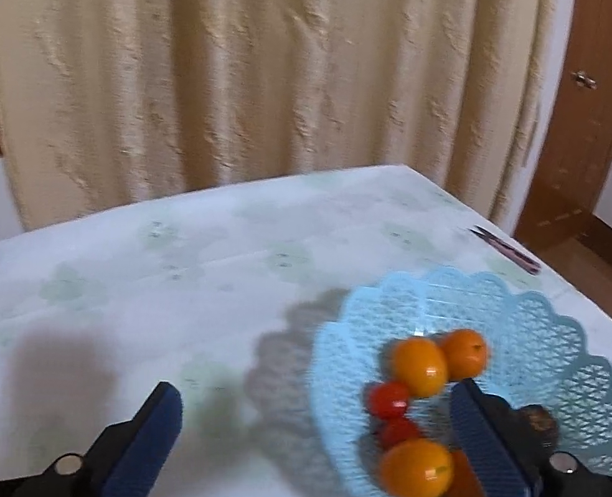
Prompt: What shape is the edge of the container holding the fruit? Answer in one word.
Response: Scalloped

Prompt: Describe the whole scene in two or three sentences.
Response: A table with a pale, faintly patterned cover has a light blue lattice basket on it, holding orange and red fruit and a dark round item. A small tool with a reddish handle and dark tips lies near the table's right edge, and two dark gripper fingers show at the bottom of the view. Behind the table hangs a beige curtain, with a brown wooden door to the right.

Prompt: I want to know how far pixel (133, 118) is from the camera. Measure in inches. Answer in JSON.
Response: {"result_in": 19}

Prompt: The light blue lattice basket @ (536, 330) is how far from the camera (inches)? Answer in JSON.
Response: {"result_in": 10}

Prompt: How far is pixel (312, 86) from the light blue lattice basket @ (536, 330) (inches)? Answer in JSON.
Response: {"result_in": 20}

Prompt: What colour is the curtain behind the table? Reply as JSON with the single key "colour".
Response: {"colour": "beige"}

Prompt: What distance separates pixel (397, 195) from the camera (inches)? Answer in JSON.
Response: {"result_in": 20}

